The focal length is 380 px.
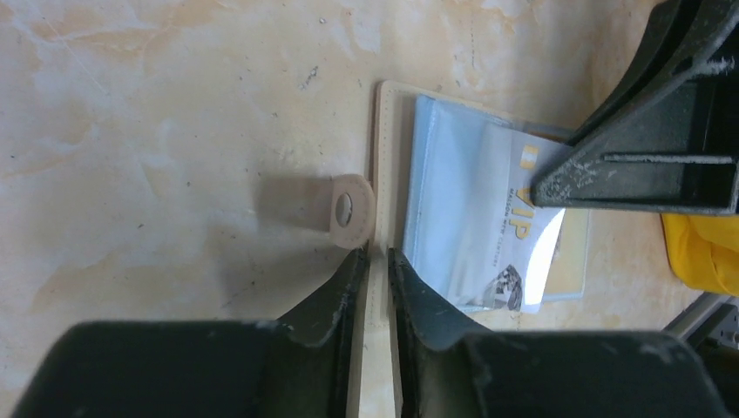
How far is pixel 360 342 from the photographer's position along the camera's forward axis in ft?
0.510

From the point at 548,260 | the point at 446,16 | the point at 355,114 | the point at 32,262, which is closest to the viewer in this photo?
the point at 32,262

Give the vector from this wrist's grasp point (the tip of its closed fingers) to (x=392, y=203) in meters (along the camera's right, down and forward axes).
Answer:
(0.007, -0.022, 0.007)

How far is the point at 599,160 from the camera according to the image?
16.6 cm

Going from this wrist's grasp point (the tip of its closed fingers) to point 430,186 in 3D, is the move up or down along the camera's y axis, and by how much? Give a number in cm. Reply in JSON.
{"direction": "up", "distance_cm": 2.9}

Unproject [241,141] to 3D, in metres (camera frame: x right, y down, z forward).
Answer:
(-0.045, -0.023, 0.126)

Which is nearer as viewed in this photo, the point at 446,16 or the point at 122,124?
the point at 122,124

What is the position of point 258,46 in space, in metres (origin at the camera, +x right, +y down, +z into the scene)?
(-0.040, -0.055, 0.126)

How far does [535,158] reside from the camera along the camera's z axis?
7.08 inches

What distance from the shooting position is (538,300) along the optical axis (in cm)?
19.4

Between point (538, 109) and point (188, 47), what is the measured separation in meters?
0.176

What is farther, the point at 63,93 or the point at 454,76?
the point at 454,76

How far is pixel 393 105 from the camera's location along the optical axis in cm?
15.5

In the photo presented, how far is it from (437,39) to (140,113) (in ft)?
0.400

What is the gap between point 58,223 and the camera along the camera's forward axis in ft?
0.334

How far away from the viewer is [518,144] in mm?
177

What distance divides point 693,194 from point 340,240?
15.9 cm

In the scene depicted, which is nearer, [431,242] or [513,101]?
[431,242]

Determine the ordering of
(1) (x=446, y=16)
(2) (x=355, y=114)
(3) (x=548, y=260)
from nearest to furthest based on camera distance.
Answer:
(2) (x=355, y=114)
(1) (x=446, y=16)
(3) (x=548, y=260)

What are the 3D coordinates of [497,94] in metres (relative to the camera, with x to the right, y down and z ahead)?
(0.062, -0.058, 0.191)

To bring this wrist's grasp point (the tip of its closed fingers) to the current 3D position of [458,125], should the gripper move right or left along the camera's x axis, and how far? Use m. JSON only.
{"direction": "right", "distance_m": 0.036}

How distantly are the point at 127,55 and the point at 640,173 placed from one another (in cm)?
20.1

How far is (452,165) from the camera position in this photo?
0.534ft

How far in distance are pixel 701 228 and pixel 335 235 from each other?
28.7cm

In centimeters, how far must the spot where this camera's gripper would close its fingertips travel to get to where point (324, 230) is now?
2.3

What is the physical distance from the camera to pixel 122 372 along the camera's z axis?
3.1cm

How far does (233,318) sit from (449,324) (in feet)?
0.276
